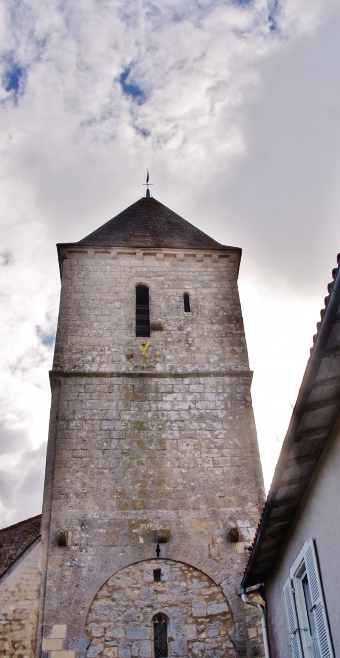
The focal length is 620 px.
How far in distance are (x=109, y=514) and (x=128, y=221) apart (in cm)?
846

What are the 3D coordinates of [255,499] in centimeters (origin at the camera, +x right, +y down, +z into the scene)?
(144, 285, 1040)

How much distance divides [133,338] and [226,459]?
313cm

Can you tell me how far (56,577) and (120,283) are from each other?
6383 millimetres

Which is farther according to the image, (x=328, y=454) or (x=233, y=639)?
(x=233, y=639)

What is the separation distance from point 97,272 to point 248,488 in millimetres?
5980

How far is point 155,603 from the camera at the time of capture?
9.32 metres

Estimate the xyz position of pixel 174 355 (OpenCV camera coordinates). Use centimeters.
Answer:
(9, 53, 1224)

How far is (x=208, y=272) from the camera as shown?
14.1m

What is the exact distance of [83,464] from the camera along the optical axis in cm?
1064

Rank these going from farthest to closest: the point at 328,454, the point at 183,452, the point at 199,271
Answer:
the point at 199,271 > the point at 183,452 > the point at 328,454

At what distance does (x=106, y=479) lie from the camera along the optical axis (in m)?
10.5

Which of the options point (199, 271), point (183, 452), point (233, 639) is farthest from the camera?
point (199, 271)

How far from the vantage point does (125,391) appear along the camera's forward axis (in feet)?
38.0

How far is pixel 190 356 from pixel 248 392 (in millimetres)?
1364

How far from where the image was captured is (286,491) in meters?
5.76

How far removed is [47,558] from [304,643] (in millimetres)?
5059

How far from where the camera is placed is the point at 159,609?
365 inches

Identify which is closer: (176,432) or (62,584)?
(62,584)

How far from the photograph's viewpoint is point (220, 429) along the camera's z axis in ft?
36.8

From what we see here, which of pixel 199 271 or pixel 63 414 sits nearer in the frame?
pixel 63 414

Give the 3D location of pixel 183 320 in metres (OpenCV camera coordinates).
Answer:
(0.27, -0.18, 12.96)

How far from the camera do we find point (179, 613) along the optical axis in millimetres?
9247
